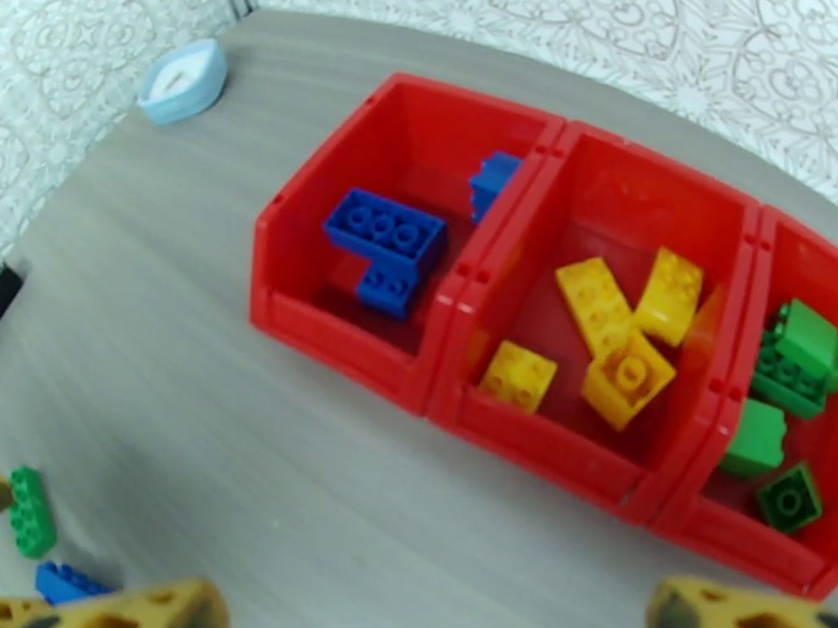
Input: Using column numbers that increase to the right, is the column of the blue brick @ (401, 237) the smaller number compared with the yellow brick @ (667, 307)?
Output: yes
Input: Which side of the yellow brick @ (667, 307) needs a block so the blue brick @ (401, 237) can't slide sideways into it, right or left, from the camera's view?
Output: left
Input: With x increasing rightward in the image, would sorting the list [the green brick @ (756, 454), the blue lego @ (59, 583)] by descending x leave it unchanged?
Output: yes
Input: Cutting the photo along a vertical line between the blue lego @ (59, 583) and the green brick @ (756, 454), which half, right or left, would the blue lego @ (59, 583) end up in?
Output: left
